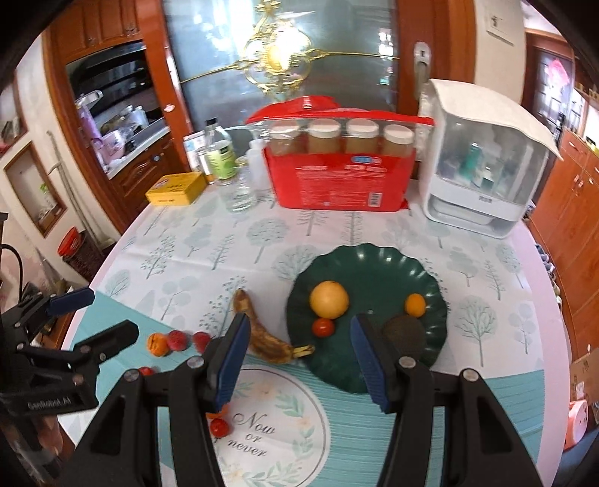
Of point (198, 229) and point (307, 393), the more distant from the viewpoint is point (198, 229).
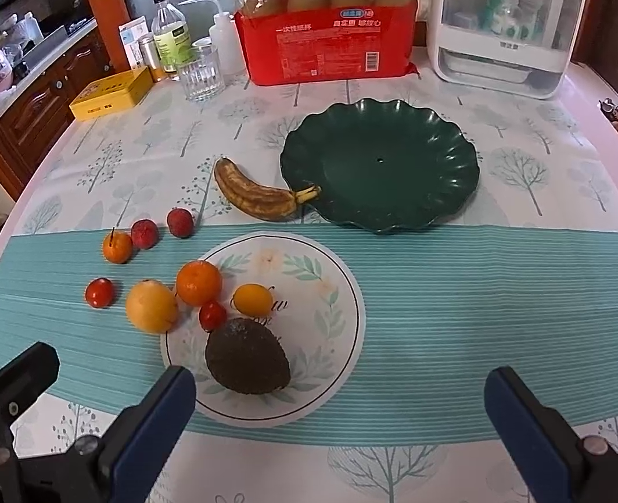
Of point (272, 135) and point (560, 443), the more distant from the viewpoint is point (272, 135).
